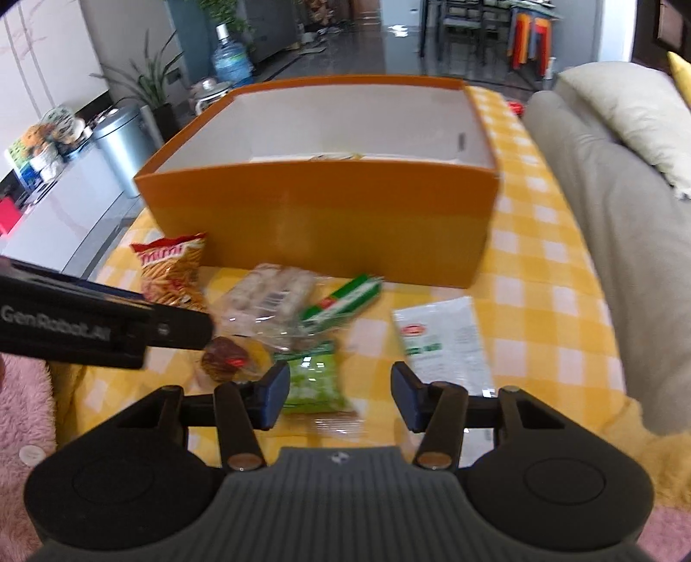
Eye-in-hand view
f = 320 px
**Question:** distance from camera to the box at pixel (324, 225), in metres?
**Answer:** 0.239

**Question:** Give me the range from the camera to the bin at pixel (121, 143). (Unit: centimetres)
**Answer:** 104.3

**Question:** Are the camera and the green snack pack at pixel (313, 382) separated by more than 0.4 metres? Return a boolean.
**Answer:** False

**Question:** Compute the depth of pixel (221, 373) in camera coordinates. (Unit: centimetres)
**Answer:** 21.8

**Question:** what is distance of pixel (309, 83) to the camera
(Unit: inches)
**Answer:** 13.2

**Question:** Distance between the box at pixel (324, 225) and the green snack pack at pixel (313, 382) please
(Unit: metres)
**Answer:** 0.114

